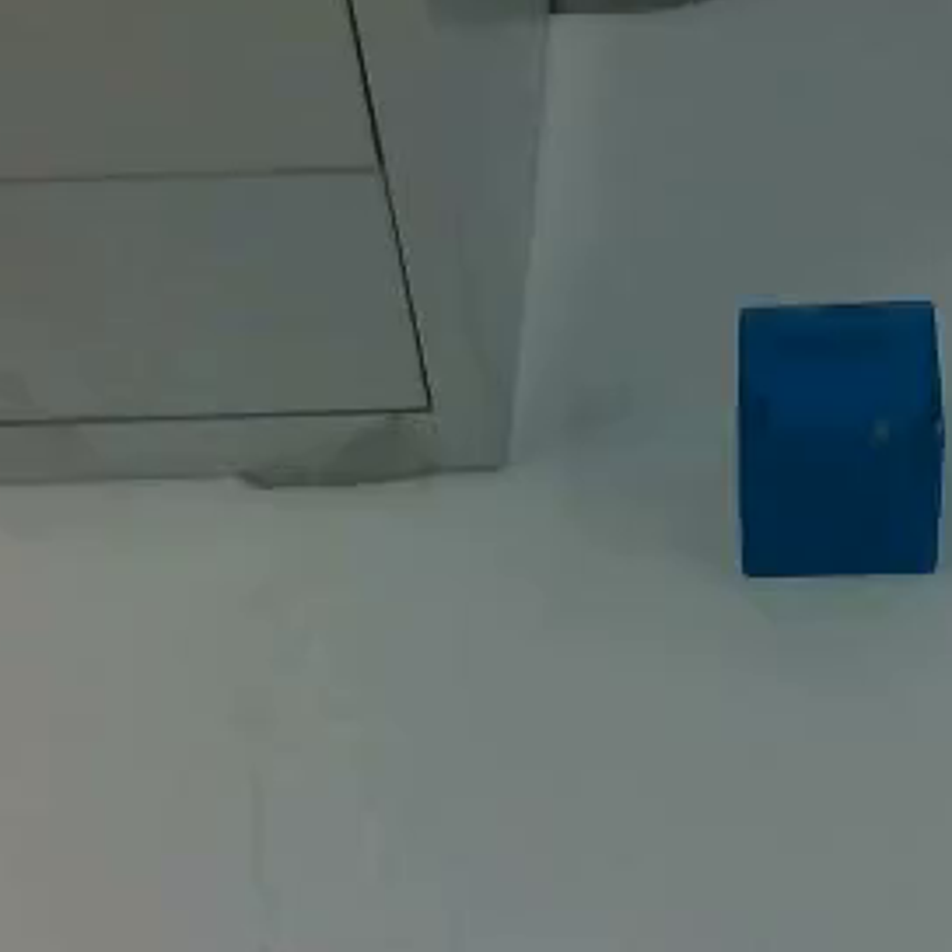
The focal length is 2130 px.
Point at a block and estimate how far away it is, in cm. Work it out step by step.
Pixel: (841, 435)
Opposite edges: (837, 304), (843, 577)
Apparent size = √((843 - 837)² + (577 - 304)²) = 273 px
Actual size ≈ 6.8 cm
Depth = focal length × actual size / apparent size = 2130 × 6.8 / 273 = 53.1 cm
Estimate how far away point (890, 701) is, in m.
0.518
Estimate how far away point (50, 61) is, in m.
0.484
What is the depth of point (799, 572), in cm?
54.5
